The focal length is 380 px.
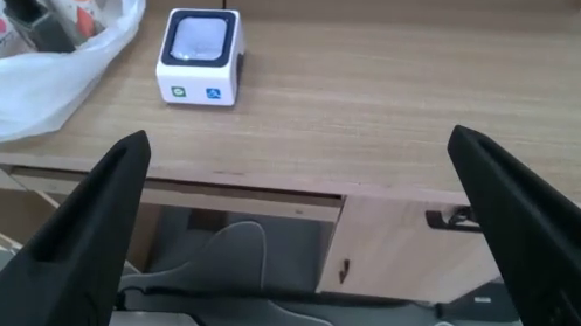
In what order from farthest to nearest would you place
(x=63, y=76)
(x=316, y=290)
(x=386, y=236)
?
(x=316, y=290)
(x=386, y=236)
(x=63, y=76)

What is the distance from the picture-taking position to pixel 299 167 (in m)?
0.45

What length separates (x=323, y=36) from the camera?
1.853ft

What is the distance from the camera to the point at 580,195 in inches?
17.47

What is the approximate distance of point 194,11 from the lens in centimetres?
48.6

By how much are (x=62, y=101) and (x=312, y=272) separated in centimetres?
81.4

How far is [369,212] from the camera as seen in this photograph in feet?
1.77

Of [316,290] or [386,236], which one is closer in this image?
[386,236]

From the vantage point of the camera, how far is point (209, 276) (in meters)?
1.07

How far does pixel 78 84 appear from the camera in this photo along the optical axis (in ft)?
1.52

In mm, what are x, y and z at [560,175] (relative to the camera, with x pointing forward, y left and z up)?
(456, -309, -15)

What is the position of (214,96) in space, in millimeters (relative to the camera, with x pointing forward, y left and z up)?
(475, 95, 84)

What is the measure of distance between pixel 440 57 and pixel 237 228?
2.569 ft

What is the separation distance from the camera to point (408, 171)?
1.480 ft

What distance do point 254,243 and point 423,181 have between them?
756 mm

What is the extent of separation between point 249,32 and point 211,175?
0.806ft

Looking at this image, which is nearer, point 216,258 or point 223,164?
point 223,164

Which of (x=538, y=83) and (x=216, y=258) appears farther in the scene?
(x=216, y=258)

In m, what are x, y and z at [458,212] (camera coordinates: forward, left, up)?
(0.499, -0.213, -0.062)

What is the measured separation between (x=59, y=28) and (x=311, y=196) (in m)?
0.39

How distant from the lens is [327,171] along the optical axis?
447 millimetres

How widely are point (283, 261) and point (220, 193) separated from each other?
2.062ft

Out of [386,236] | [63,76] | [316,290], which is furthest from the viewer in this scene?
[316,290]
